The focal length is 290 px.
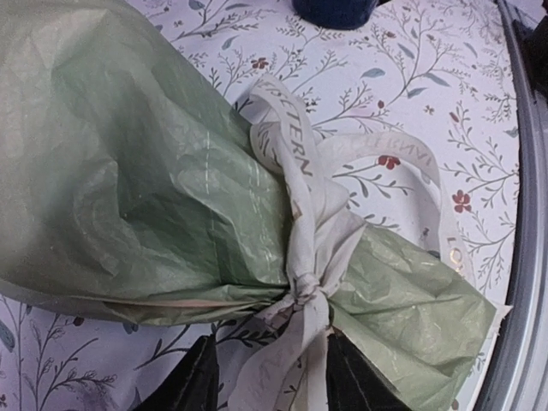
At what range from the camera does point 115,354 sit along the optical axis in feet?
0.428

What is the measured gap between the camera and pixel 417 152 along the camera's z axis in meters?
0.167

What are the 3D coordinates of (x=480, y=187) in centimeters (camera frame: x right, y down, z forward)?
(15.8, -1.0, 18.1)

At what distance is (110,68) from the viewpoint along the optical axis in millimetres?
97

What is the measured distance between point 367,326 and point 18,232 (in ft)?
0.470

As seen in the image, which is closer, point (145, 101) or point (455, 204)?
point (145, 101)

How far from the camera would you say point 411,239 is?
0.164 metres

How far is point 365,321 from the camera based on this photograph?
0.110 m

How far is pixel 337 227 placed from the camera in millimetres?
122

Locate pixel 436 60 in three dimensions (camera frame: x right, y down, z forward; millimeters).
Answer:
(163, -140, 234)

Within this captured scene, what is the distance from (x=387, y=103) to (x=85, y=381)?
0.914ft

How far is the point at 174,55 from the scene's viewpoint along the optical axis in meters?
0.129

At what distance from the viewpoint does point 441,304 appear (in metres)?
0.115

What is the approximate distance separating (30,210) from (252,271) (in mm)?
92

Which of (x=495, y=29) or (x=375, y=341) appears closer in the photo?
(x=375, y=341)

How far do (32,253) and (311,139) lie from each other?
12.8cm

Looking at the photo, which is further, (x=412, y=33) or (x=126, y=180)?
(x=412, y=33)

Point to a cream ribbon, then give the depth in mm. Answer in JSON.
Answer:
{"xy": [300, 223], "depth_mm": 105}
